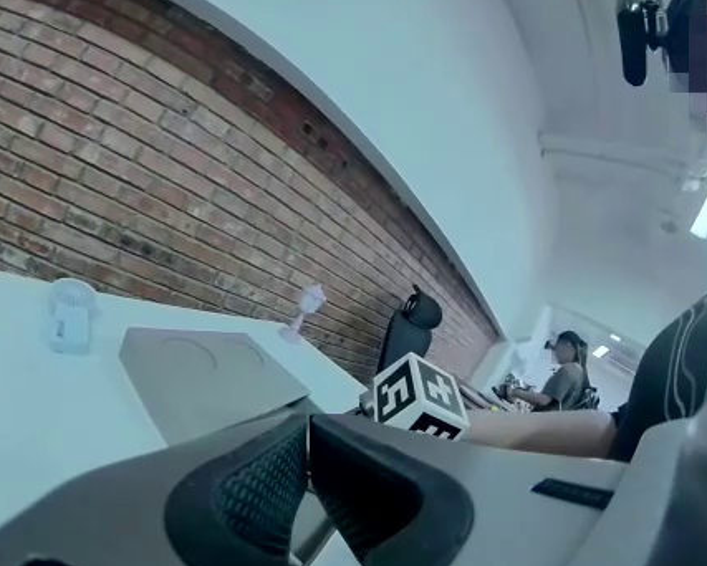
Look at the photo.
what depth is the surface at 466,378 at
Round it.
Depth: 280 centimetres.
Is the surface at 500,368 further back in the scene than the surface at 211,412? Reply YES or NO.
YES
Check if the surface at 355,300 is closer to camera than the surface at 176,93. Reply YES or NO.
NO
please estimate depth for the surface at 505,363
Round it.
I'd say 301 centimetres.
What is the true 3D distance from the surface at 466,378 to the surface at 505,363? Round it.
~69 centimetres
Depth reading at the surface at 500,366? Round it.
Close to 290 centimetres.
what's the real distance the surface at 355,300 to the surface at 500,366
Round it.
Roughly 272 centimetres in a straight line.
